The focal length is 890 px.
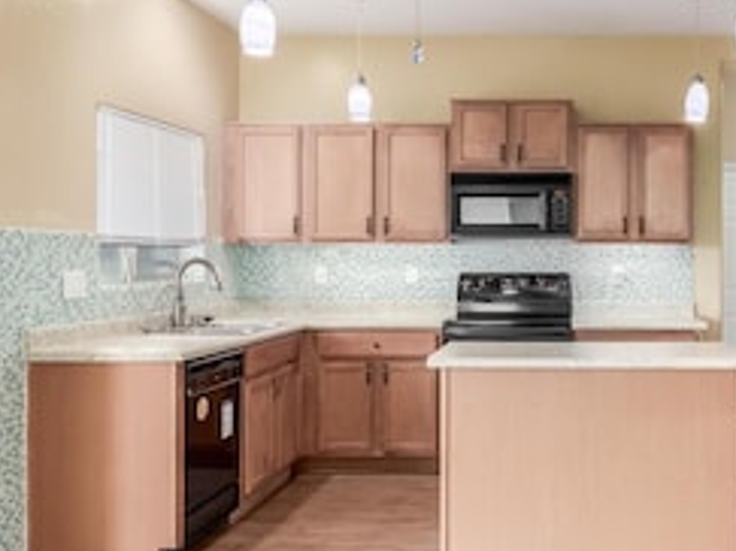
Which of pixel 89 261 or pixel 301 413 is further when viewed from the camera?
pixel 301 413

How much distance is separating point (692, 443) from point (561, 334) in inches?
75.0

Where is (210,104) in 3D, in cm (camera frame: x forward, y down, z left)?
(565, -104, 90)

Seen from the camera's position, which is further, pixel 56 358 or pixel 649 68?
pixel 649 68

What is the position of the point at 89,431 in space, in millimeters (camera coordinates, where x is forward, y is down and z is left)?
(3960, 617, 1070)

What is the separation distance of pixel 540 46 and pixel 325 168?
1.58 meters

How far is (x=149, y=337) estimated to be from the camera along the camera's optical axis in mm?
4414

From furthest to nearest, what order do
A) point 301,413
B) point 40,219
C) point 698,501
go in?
1. point 301,413
2. point 40,219
3. point 698,501

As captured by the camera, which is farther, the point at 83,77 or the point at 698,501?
the point at 83,77

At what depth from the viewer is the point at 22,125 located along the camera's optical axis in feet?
12.6

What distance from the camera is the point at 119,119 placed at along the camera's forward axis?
15.1ft

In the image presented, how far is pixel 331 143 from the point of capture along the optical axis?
18.6 feet

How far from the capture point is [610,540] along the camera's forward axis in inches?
136

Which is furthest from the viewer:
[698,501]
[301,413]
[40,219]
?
[301,413]

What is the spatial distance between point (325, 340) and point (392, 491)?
3.15ft

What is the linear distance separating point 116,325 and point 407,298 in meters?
1.94

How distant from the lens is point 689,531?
338cm

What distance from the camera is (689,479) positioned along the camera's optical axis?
3.38 meters

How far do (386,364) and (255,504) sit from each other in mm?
1049

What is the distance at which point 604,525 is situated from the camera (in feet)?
11.4

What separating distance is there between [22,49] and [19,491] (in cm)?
175

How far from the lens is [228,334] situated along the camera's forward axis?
464 centimetres

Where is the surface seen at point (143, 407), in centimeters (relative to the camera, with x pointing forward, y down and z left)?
(391, 52, 86)
